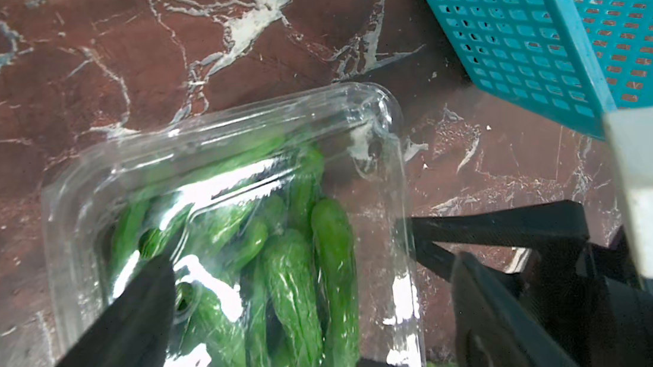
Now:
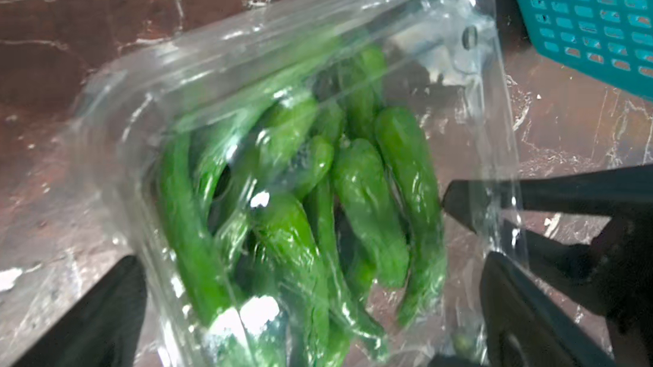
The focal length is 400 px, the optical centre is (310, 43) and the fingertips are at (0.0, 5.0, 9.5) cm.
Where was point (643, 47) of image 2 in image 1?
[557, 96]
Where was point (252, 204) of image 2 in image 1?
[188, 279]
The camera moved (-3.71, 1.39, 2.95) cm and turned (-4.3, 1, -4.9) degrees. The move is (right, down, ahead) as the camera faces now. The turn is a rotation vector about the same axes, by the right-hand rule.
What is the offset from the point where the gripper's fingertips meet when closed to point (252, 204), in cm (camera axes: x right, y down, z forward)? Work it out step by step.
In image 1: (188, 279)
Lens distortion: small
Corrected for the turn = (188, 279) rotated by (4.3, -1, 4.9) degrees = (167, 230)
Disparity in x = 167 - 252 = -85 px
Pixels from centre = 167 - 310 = -143 px
Depth = (focal length * move right - pixels from centre * move ahead) / disparity = (400 * (-3.71) - (-143) * 2.95) / (-85) = (-1484 - (-421.85)) / (-85) = -1062.15 / (-85) = 12.5 cm
Right of the camera ≈ -1.8 cm
Down from the camera ≈ 4.7 cm
Offset = (right, down, depth) - fingertips = (-1.8, 4.7, 12.5) - (0.0, 5.0, 9.5) = (-1.8, -0.3, 3.0) cm
Between the fingers? no
